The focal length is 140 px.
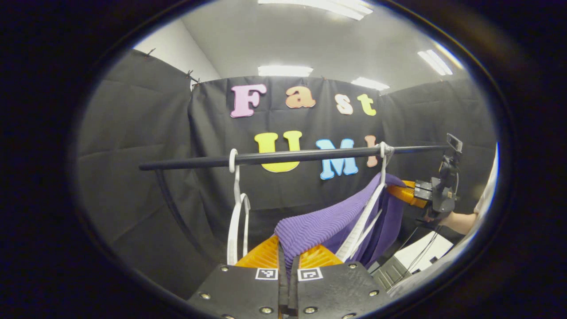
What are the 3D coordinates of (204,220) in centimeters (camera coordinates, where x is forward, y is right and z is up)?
(86.2, -59.2, -50.2)

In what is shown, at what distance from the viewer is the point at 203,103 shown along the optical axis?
88.3cm

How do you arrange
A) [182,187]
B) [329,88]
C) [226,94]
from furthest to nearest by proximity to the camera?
[329,88], [226,94], [182,187]

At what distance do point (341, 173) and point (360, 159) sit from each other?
0.871ft

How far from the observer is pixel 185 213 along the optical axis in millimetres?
704

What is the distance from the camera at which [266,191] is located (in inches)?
39.62

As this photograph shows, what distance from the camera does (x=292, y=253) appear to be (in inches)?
3.28

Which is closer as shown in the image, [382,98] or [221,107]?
[221,107]

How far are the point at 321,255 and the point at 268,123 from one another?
1036 mm

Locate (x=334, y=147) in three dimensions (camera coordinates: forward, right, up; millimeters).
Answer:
(1120, 426, 135)

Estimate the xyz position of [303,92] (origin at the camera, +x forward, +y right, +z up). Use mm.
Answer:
(1062, 171, 667)

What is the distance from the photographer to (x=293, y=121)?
1060mm

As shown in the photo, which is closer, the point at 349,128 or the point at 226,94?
the point at 226,94

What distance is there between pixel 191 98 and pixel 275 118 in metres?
0.725

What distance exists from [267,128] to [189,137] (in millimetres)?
600

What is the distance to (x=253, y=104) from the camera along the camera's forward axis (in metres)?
0.974

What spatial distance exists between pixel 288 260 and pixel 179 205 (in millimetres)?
911

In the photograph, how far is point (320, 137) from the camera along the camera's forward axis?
3.631 feet

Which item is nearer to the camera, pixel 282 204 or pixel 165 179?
pixel 165 179

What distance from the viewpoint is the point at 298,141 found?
107.1cm

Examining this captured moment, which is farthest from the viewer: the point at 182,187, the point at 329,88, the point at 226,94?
the point at 329,88

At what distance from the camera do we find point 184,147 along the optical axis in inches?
31.45

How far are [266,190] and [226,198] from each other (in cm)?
30.4
